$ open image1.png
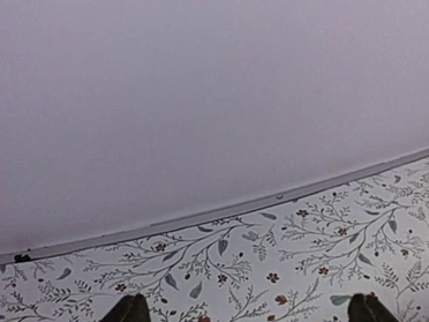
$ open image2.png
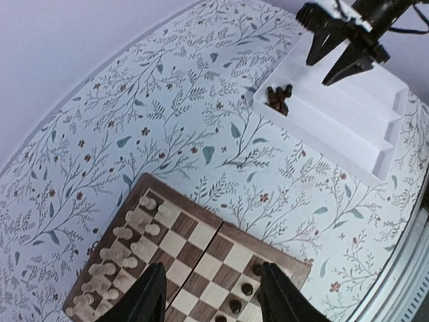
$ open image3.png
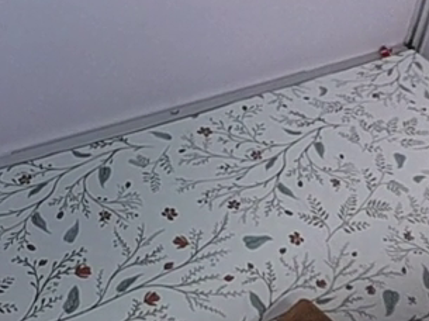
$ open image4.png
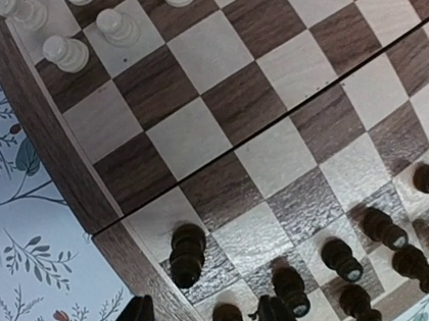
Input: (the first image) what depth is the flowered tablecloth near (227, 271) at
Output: approximately 552mm
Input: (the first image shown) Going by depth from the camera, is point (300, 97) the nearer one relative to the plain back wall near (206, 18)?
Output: no
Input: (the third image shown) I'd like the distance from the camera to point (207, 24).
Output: approximately 611mm
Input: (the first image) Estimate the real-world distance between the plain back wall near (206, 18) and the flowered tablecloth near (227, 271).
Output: approximately 352mm
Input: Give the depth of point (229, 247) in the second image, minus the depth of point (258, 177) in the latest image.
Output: 130mm
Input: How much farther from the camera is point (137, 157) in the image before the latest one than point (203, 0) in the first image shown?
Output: 104mm
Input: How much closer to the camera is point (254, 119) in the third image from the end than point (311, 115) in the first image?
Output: 245mm
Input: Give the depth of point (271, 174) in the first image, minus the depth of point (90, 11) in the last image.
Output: 530mm
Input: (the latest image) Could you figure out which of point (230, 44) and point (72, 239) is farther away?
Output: point (72, 239)
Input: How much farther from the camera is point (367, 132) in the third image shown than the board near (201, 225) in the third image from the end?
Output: 361mm
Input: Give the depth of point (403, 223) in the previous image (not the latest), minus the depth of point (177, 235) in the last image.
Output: 390mm
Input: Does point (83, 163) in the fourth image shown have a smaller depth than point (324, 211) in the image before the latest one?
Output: yes
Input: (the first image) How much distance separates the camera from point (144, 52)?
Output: approximately 491mm
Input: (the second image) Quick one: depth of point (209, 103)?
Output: approximately 412mm
